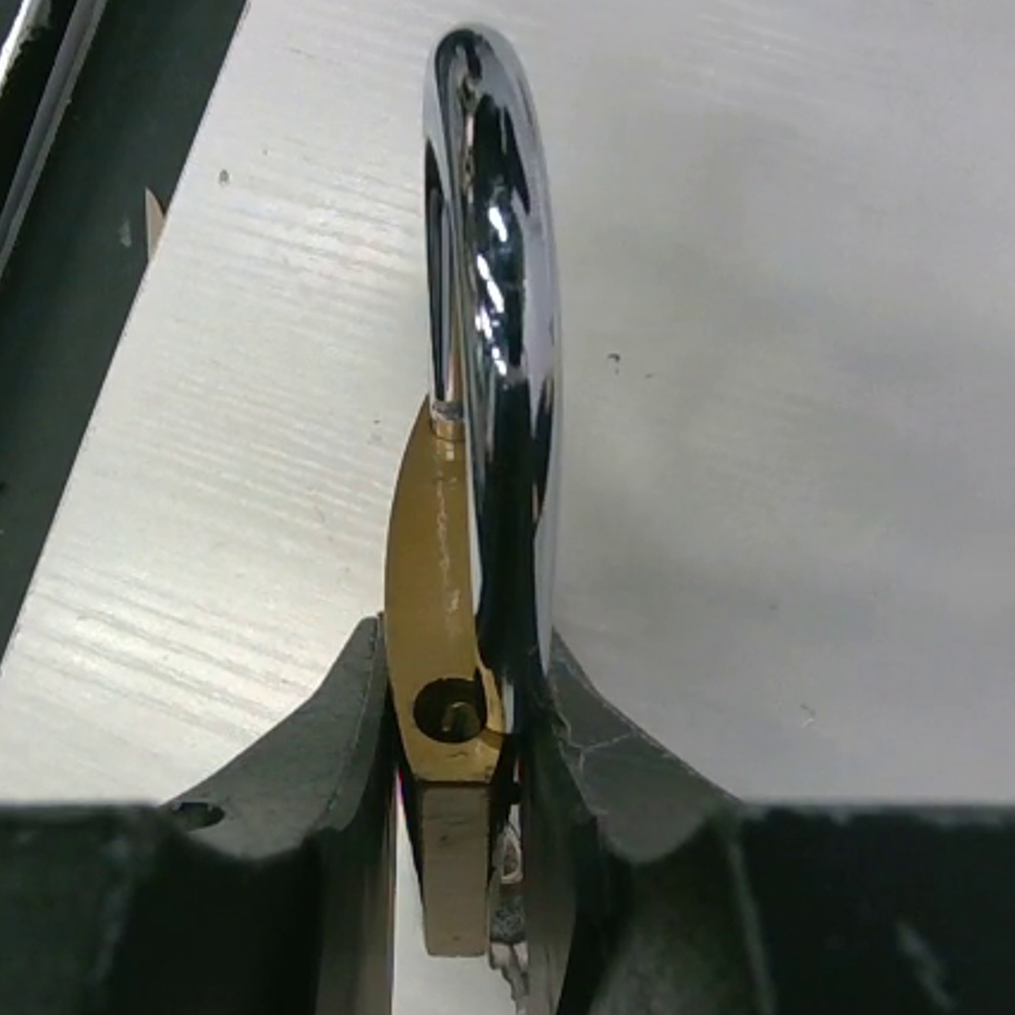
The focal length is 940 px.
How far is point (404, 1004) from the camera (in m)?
0.173
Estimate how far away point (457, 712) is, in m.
0.103
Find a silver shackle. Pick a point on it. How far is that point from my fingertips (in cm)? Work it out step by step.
Where the fingertips would meet: pixel (463, 636), depth ≈ 14.9 cm
Silver shackle: pixel (493, 395), depth ≈ 8.2 cm
Ahead = object depth - fingertip depth = 8.2 - 14.9 = -6.7 cm
Right of the fingertips ≈ 0.3 cm
Down from the fingertips ≈ -2.9 cm
Straight-line distance = sqrt(ahead^2 + right^2 + down^2) = sqrt((-6.7)^2 + 0.3^2 + (-2.9)^2) = 7.3 cm
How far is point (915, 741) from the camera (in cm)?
16.6
